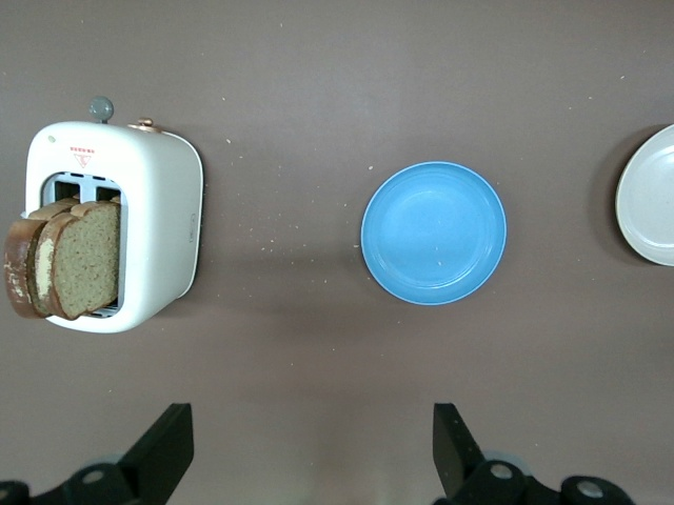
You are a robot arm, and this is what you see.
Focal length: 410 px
The approach depth from the fingertips to the slice at (78, 246) is about 21.8 cm.
The distance from the fingertips to the blue plate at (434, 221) is 44.5 cm.
Measured along the approach axis, the fingertips are short of the toaster by 25.3 cm.
In the wrist camera image, pointing straight at the slice at (78, 246) requires the gripper to move up.
Pointing the fingers straight at the toaster calls for a shift of 18.9 cm to the left and 13.4 cm up.
